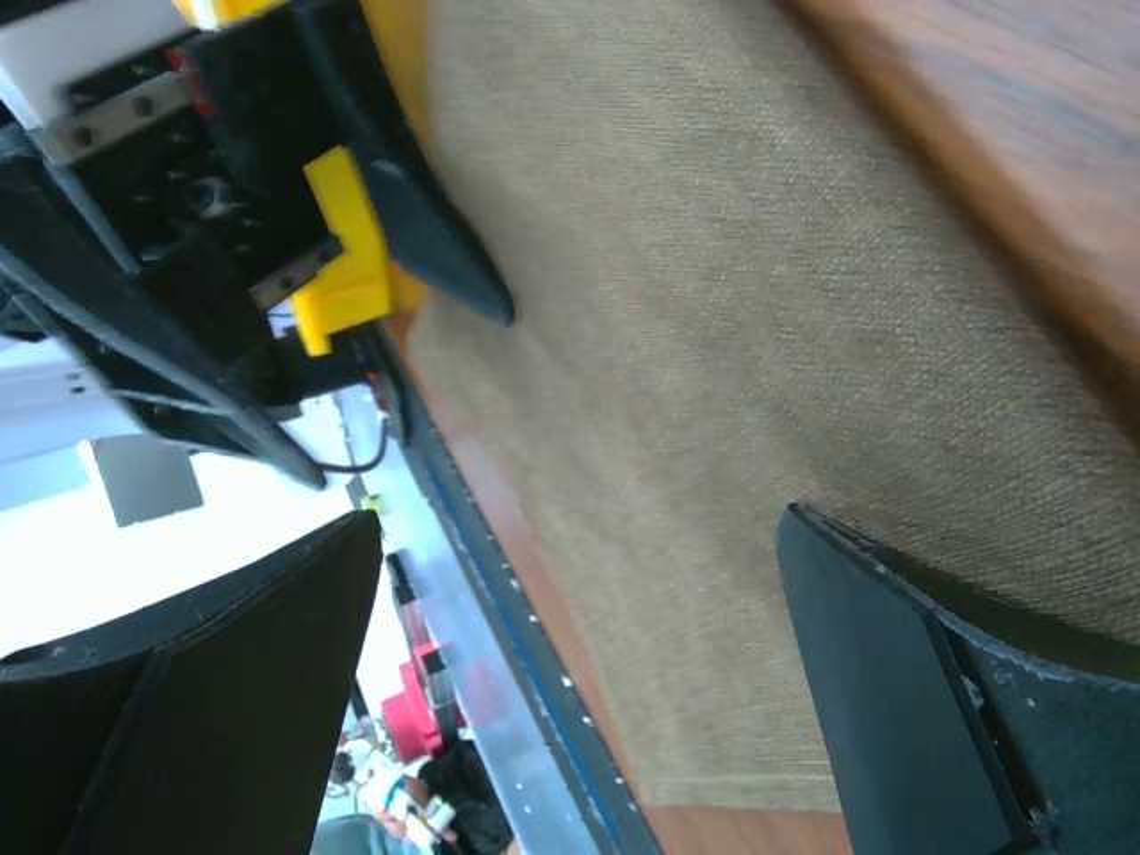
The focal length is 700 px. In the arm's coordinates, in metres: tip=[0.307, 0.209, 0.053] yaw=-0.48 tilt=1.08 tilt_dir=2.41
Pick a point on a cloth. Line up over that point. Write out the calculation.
Cloth: pixel (766, 325)
Going straight down, the gripper lands at: (725, 465)
Offset right in the picture ≈ 0.005 m
Offset up in the picture ≈ 0.040 m
Picture right, in the arm's axes = (cos(yaw), sin(yaw)) = (cos(-0.48), sin(-0.48)) = (0.887, -0.462)
Picture up, in the arm's axes = (-sin(yaw), cos(yaw)) = (0.462, 0.887)
Move = offset right × picture right + offset up × picture up = 0.005 × (0.887, -0.462) + 0.040 × (0.462, 0.887) = (0.023, 0.033) m
Goal = tip + move = (0.307, 0.209) + (0.023, 0.033) = (0.330, 0.242) m
Length of the move = √(0.023² + 0.033²) = 0.040 m
Lined up before moving (within 0.02 m)? 0.040 ≥ 0.02, so no
